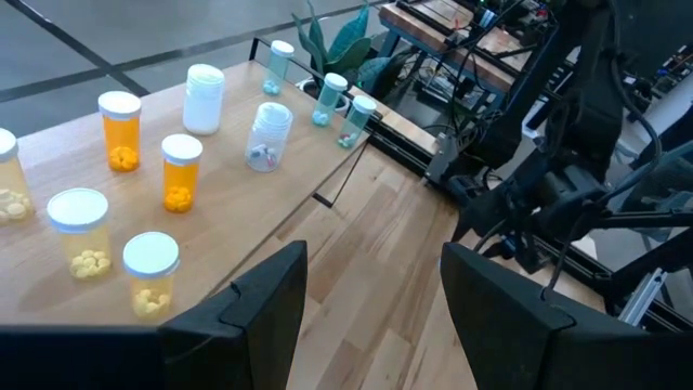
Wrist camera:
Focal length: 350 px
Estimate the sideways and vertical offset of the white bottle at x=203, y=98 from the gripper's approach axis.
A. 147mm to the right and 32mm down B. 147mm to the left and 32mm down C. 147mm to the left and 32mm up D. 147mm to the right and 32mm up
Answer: C
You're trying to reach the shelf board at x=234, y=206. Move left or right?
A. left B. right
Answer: A
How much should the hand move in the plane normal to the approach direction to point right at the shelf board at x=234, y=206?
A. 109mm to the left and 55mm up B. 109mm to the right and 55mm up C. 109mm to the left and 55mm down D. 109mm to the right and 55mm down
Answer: C
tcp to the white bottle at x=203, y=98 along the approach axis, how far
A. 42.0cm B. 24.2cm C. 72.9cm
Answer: B
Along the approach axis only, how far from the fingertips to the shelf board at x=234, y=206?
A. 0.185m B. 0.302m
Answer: A
